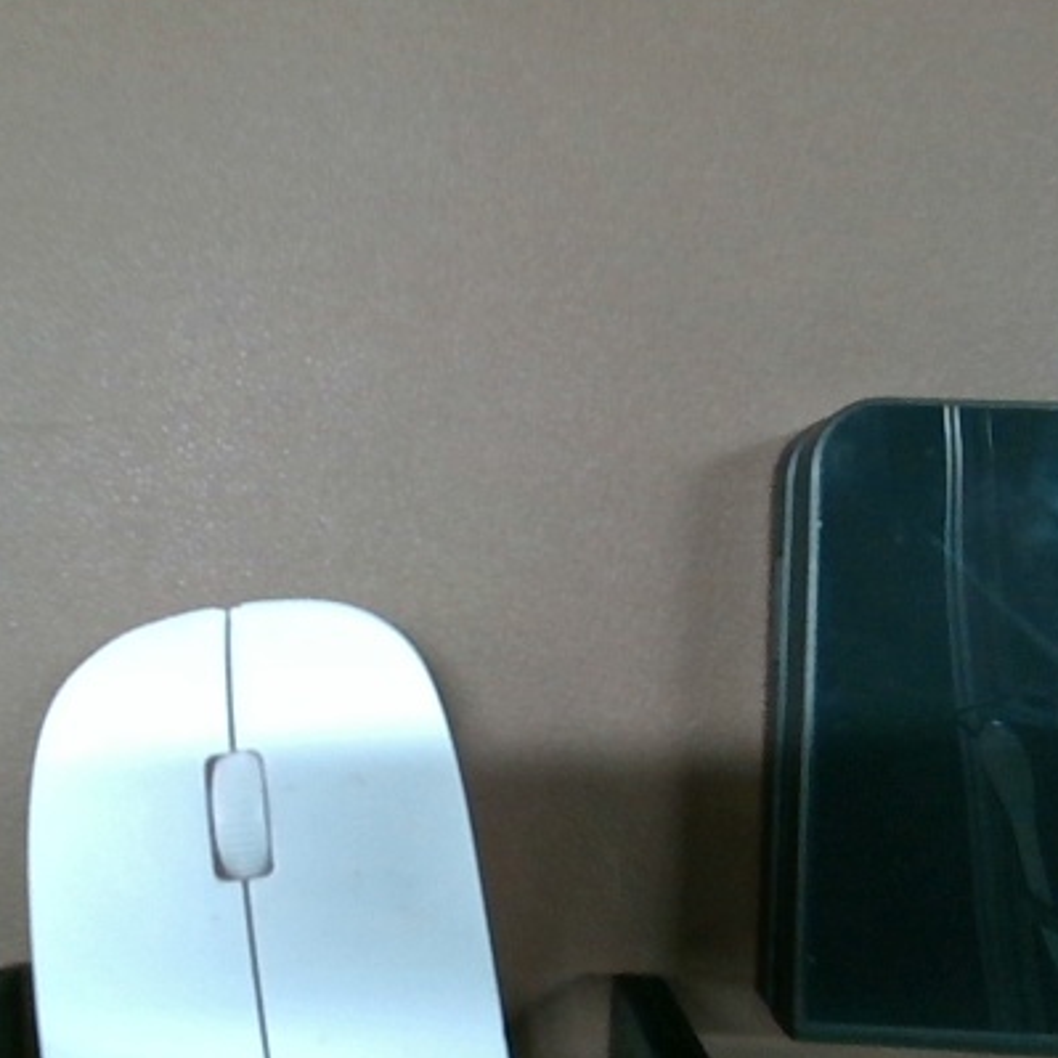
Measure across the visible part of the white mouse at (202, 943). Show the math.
Physical span ≈ 5.6 cm
Opposite edges: (36, 966), (481, 907)
Apparent span = √((481 - 36)² + (966 - 907)²) = 449 px
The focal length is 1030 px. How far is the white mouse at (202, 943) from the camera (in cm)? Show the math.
Distance = focal length × physical span / apparent span = 1030 × 5.6 / 449 = 12.8 cm
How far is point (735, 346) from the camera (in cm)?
14.6
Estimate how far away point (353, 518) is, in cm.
14.8
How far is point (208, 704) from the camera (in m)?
0.132
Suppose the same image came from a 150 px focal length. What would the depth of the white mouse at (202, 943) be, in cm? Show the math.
Distance = focal length × physical span / apparent span = 150 × 5.6 / 449 = 1.9 cm
